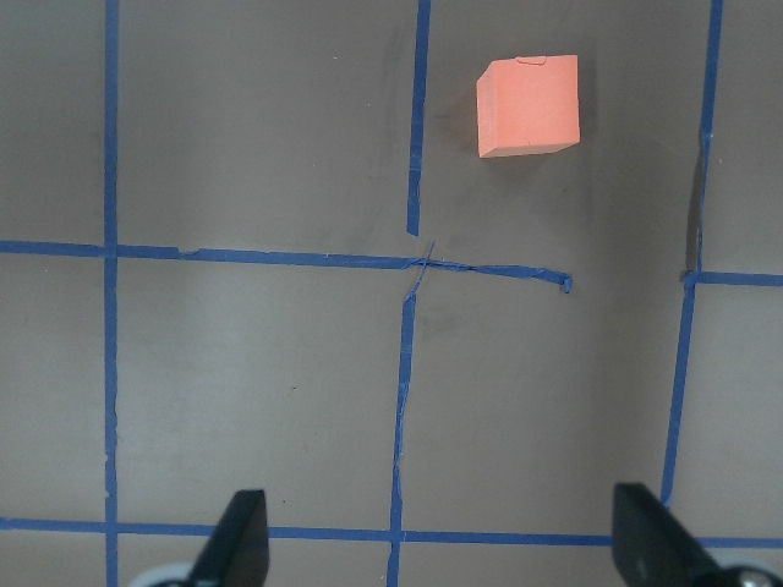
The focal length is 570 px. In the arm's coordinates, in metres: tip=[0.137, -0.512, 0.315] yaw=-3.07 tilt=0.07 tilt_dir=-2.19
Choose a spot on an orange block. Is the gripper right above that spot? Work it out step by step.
Orange block: pixel (529, 94)
Where the gripper would land: (395, 346)
Error right in the picture ~ 0.095 m
Error up in the picture ~ 0.185 m
Picture right, in the arm's axes = (cos(yaw), sin(yaw)) = (cos(-3.07), sin(-3.07)) = (-0.997, -0.072)
Picture up, in the arm's axes = (-sin(yaw), cos(yaw)) = (0.072, -0.997)
Move = error right * picture right + error up * picture up = 0.095 * (-0.997, -0.072) + 0.185 * (0.072, -0.997) = (-0.081, -0.191) m
New position = tip + move = (0.137, -0.512) + (-0.081, -0.191) = (0.056, -0.703) m
Distance to move = sqrt((-0.081)**2 + (-0.191)**2) = 0.207 m
Lined up (within 0.02 m)? 0.207 >= 0.02, so no
